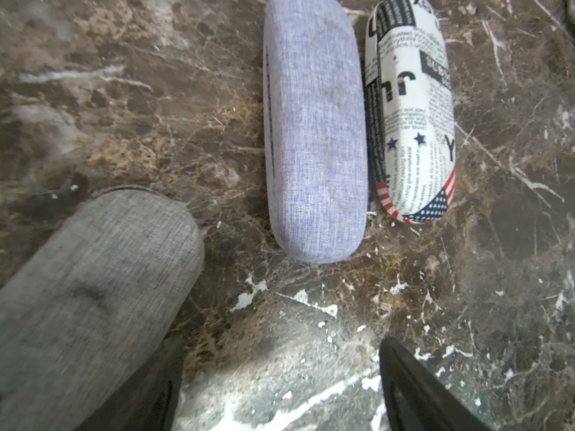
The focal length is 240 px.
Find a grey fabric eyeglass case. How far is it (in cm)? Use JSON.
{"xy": [317, 177], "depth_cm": 12.3}
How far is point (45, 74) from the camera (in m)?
0.127
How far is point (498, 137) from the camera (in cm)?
23.3
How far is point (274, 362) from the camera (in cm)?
14.1
